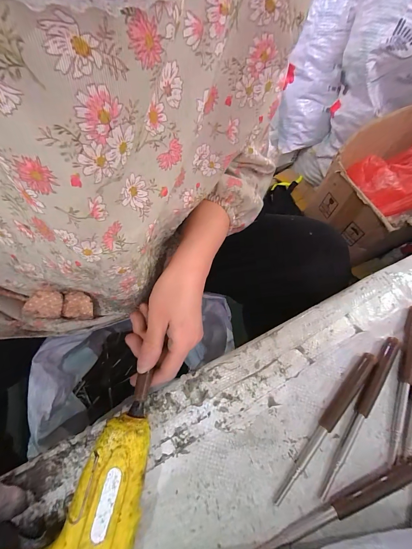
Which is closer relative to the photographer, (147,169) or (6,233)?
(147,169)

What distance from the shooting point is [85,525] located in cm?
17.9

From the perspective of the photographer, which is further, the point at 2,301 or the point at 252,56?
the point at 2,301

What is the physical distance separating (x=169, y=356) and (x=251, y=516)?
0.506ft

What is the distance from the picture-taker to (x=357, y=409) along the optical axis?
0.866 feet

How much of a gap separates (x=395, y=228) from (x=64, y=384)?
65.8 cm

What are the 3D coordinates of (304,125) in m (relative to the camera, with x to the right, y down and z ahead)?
(0.305, -0.462, 0.785)

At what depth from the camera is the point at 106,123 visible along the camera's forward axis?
11.7 cm

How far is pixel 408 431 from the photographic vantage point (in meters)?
0.259

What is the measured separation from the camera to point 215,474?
232mm

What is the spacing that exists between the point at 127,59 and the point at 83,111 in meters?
0.029

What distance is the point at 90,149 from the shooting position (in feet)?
0.398

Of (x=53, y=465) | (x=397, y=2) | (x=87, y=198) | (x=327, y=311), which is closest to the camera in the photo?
(x=87, y=198)

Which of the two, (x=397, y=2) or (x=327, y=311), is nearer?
(x=327, y=311)

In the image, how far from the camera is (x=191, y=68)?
149 millimetres

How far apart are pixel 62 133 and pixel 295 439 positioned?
12.08 inches

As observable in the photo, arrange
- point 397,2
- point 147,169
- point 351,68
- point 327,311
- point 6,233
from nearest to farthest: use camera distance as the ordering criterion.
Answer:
point 147,169 → point 6,233 → point 327,311 → point 397,2 → point 351,68

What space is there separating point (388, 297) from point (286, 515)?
0.877 feet

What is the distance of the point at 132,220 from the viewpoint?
178 millimetres

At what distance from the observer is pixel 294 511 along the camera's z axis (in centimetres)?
22.6

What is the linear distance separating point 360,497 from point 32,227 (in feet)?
1.186

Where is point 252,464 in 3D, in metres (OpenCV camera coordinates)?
(0.044, 0.179, 0.239)

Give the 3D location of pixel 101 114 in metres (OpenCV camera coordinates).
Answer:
(-0.047, -0.072, 0.114)
